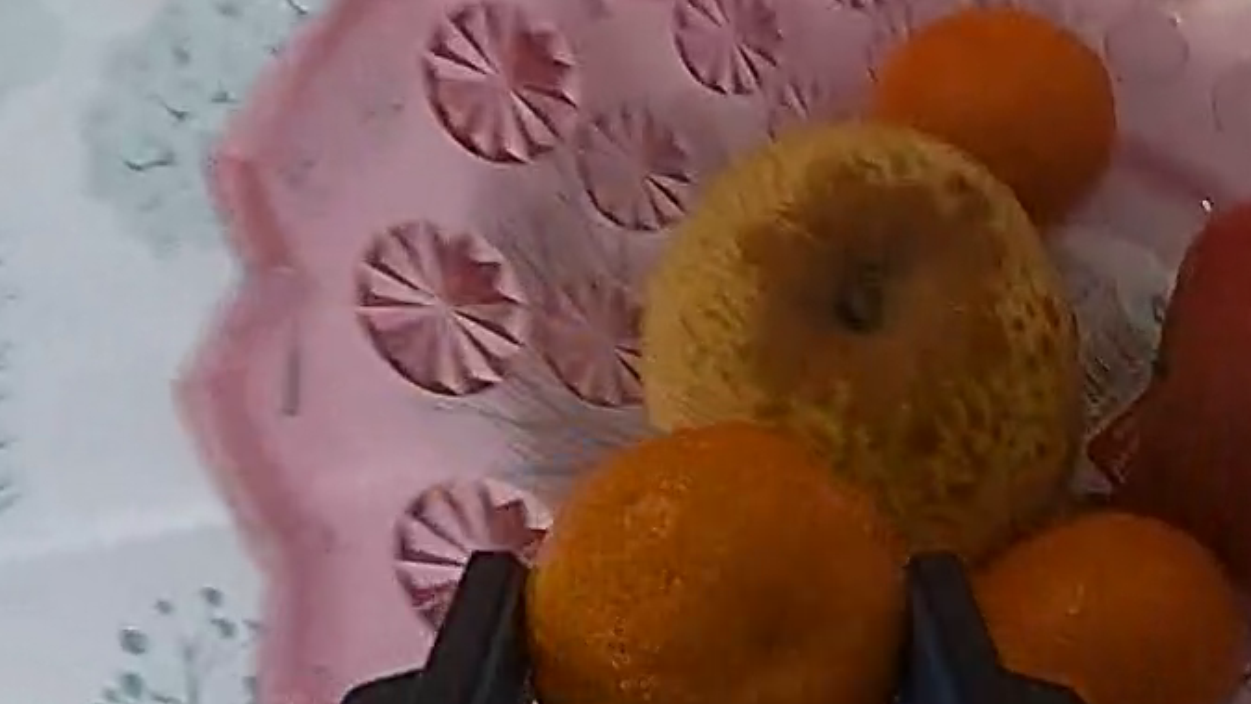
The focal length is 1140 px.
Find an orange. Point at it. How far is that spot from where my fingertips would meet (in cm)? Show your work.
Where the fingertips would meet: pixel (692, 598), depth ≈ 13.1 cm
Orange: pixel (717, 597), depth ≈ 10.0 cm
Ahead = object depth − fingertip depth = 10.0 − 13.1 = -3.1 cm
Right of the fingertips ≈ 0.2 cm
Down from the fingertips ≈ -0.8 cm
Straight-line distance = √(ahead² + right² + down²) = √((-3.1)² + 0.2² + (-0.8)²) = 3.2 cm
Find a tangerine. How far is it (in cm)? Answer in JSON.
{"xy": [1109, 604], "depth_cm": 13.9}
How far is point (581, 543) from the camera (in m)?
0.10
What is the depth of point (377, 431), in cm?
15.9
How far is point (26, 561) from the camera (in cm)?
20.9
